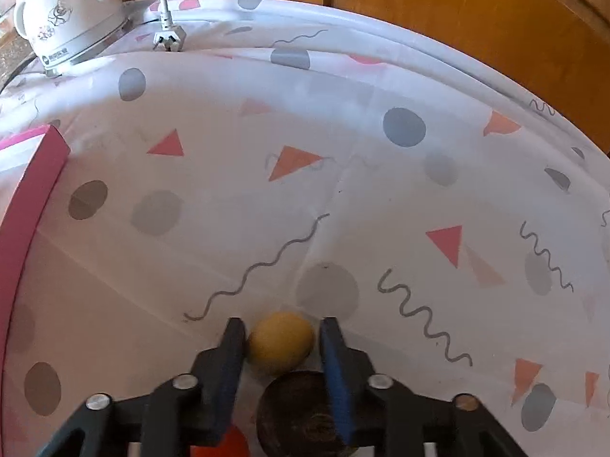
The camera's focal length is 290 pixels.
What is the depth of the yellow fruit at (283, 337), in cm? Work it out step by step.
Real size ≈ 2.7 cm
Endpoints: (258, 369), (301, 316)
Apparent size = sqrt((301 - 258)^2 + (369 - 316)^2) = 68 px
Depth = focal length * real size / apparent size = 290 * 2.7 / 68 = 11.5 cm
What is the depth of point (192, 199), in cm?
15.5
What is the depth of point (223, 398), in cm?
7.5
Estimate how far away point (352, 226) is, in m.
0.150
